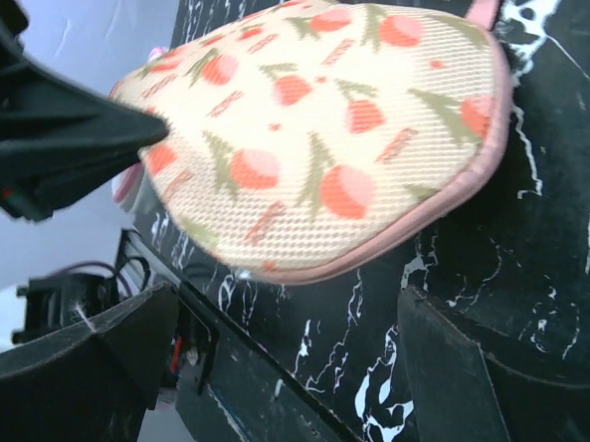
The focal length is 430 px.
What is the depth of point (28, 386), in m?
0.069
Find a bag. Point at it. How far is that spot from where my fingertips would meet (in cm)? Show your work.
Where the fingertips would meet: pixel (284, 294), depth: about 14.9 cm
Bag: pixel (333, 104), depth: about 20.8 cm
Ahead = object depth - fingertip depth = 20.8 - 14.9 = 5.9 cm
Right of the fingertips: about 2.1 cm
Down from the fingertips: about -8.5 cm
Total distance = sqrt(ahead^2 + right^2 + down^2) = sqrt(5.9^2 + 2.1^2 + (-8.5)^2) = 10.6 cm
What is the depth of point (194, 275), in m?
0.478
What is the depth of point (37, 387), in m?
0.071
